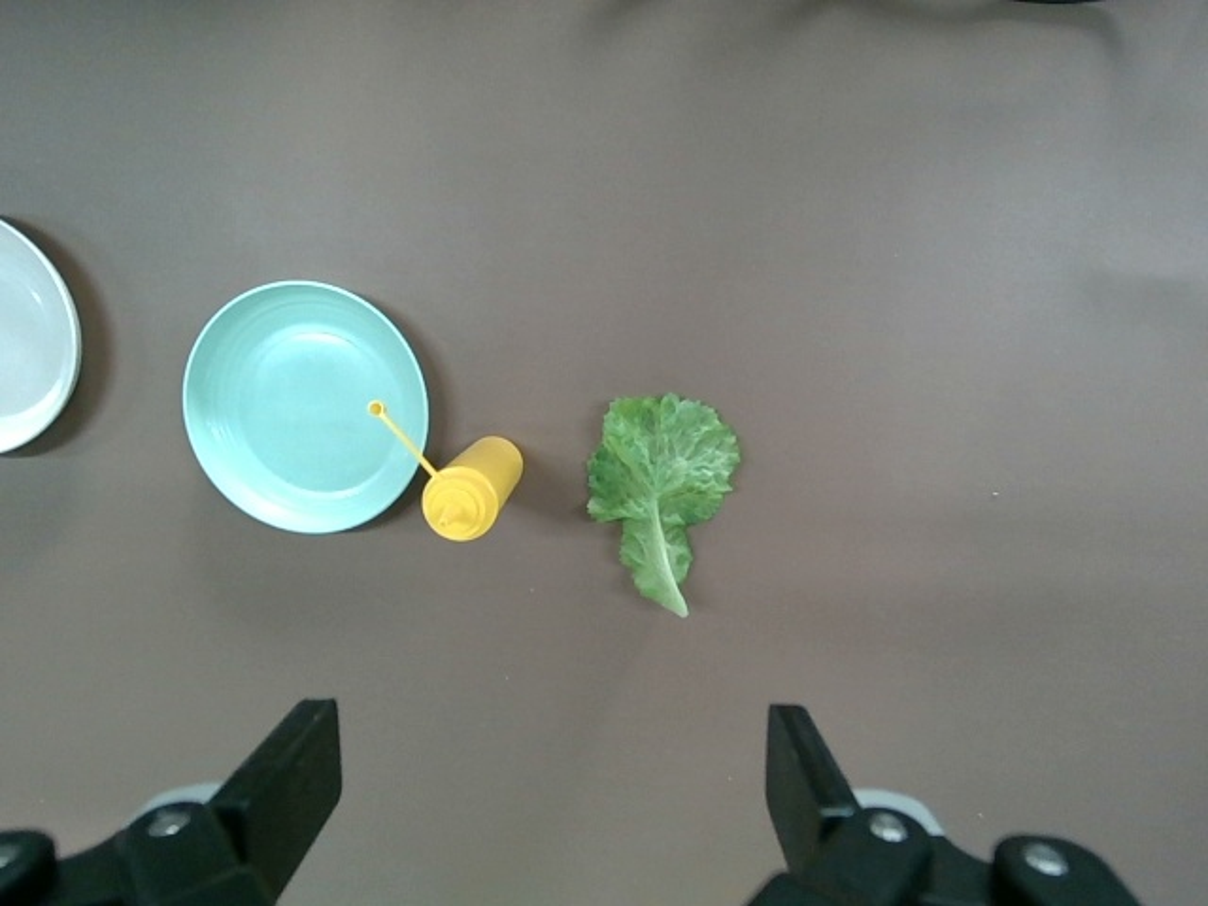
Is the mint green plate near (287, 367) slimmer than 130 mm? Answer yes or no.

No.

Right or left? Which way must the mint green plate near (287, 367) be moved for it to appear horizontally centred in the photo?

right

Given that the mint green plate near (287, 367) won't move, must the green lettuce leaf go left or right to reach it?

left

